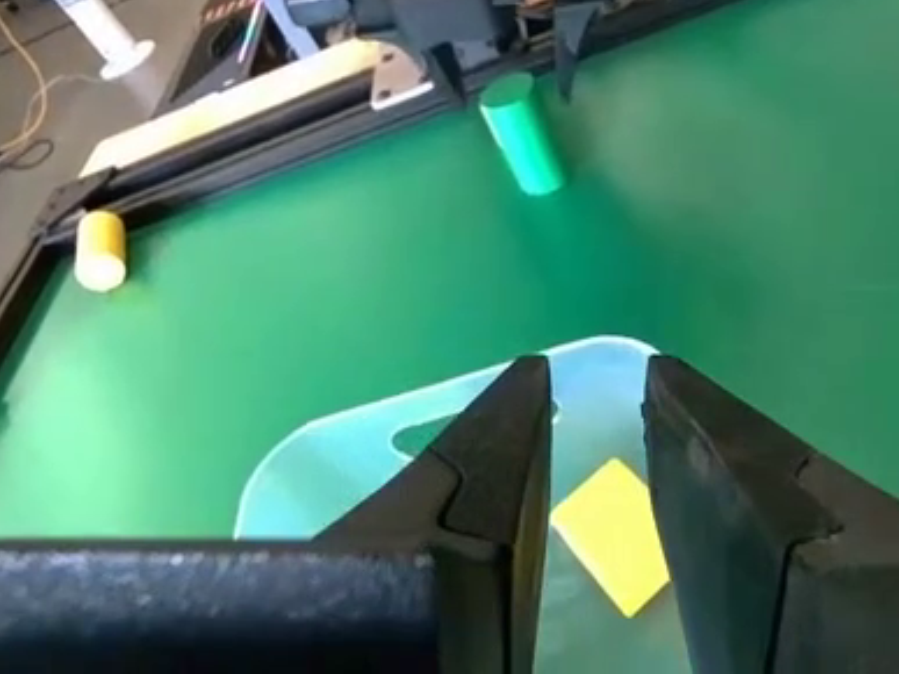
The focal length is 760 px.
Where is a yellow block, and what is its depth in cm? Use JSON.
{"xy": [605, 514], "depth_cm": 23.4}
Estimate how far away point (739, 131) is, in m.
0.392
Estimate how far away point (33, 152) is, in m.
3.278
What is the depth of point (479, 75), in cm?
50.6
